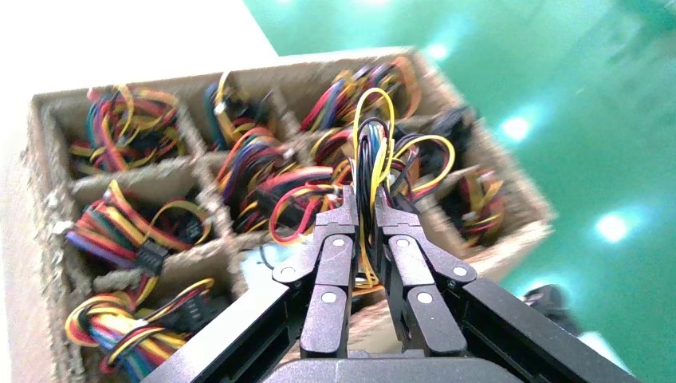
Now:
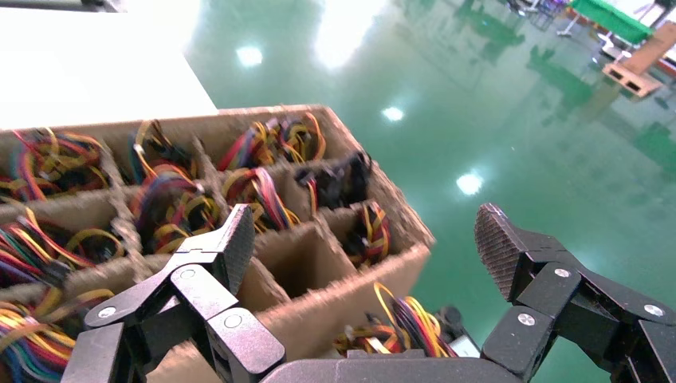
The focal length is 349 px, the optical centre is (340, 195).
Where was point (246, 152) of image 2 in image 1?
[332, 109]
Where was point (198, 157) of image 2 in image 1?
[279, 115]
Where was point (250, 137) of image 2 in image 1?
[336, 91]
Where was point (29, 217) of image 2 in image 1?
[115, 192]
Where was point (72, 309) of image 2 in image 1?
[174, 303]
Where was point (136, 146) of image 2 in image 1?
[218, 105]
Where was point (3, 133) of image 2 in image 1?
[78, 93]
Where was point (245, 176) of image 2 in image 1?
[332, 138]
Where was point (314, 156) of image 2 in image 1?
[406, 113]
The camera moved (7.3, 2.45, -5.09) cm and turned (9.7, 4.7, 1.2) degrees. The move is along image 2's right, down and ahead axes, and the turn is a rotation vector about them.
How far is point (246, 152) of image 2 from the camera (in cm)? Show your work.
Match in image 1: (332, 109)
Lens distortion: small
Corrected for the turn = (332, 109) rotated by (-9.7, -4.7, -1.2) degrees = (303, 170)
Disparity in x = 303 - 246 = 57 px
Pixels from centre = 303 - 340 = -37 px
Depth = (focal length * move right - pixels from centre * move ahead) / disparity = (349 * 7.3 - (-37) * (-5.09)) / 57 = (2547.7 - 188.33) / 57 = 2359.37 / 57 = 41.4 cm
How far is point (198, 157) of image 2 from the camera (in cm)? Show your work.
Match in image 1: (279, 115)
Lens distortion: small
Corrected for the turn = (279, 115) rotated by (-9.7, -4.7, -1.2) degrees = (250, 176)
Disparity in x = 250 - 198 = 52 px
Pixels from centre = 250 - 340 = -90 px
Depth = (focal length * move right - pixels from centre * move ahead) / disparity = (349 * 7.3 - (-90) * (-5.09)) / 52 = (2547.7 - 458.1) / 52 = 2089.6 / 52 = 40.2 cm
